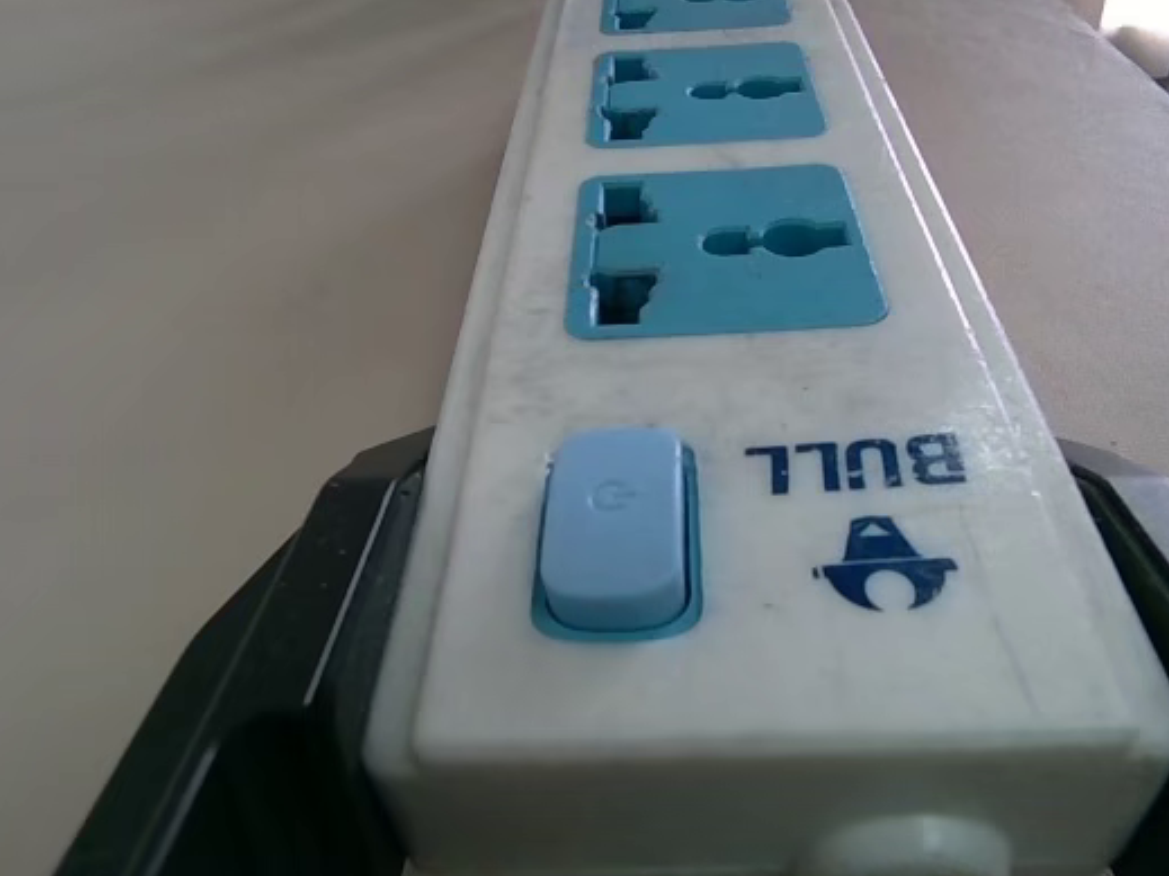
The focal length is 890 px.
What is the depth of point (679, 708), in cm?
5.9
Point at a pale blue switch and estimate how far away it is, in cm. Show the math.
Location: (613, 555)
Endpoints: (543, 530), (685, 530)
Size in the image = 685 - 543 = 142 px
Real size ≈ 1.0 cm
Depth = focal length × real size / size in the image = 890 × 1.0 / 142 = 6.3 cm
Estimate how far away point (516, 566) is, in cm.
6.6
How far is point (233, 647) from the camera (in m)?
0.062
